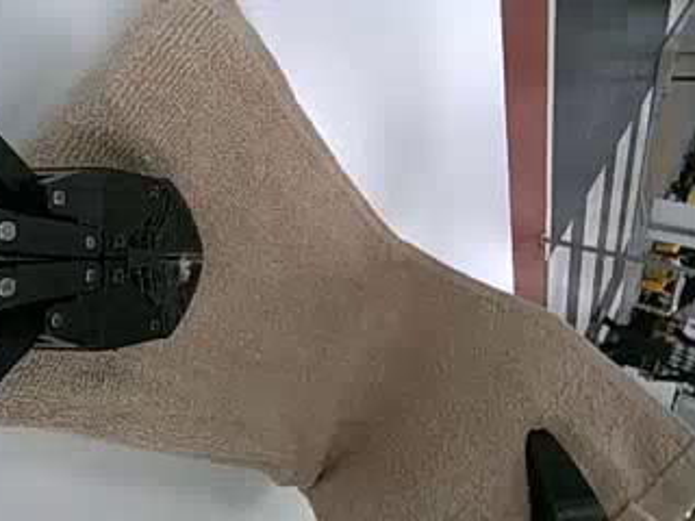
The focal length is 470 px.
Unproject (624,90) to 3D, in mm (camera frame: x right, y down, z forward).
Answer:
(2537, -1564, 4207)

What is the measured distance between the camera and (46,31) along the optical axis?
15.3 cm

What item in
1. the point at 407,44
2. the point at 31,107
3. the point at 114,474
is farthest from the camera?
the point at 407,44

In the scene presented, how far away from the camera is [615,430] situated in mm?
207

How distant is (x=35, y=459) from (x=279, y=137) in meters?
0.169

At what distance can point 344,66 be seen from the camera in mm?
261

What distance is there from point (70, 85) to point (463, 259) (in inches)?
13.97

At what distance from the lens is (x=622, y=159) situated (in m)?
4.781

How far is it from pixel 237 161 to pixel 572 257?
4.445m

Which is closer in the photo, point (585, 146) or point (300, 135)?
point (300, 135)

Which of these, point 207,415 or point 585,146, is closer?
point 207,415

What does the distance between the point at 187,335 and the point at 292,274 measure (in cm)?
6.4

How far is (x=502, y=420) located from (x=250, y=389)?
0.131m

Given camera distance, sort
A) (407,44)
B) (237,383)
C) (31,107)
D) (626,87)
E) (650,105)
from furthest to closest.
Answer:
1. (650,105)
2. (626,87)
3. (407,44)
4. (237,383)
5. (31,107)

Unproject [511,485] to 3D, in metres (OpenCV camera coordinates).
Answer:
(0.075, 0.103, 0.212)

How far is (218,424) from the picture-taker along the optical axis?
24.3cm

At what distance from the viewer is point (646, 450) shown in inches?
8.04

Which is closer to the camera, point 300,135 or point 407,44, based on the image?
point 300,135

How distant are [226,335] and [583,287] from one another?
521.3 centimetres

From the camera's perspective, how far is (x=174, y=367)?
0.220m

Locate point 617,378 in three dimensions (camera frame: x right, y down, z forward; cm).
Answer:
(12.8, 5.6, 21.9)

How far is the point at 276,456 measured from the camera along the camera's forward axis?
275 millimetres

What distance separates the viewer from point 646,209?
638.7 centimetres
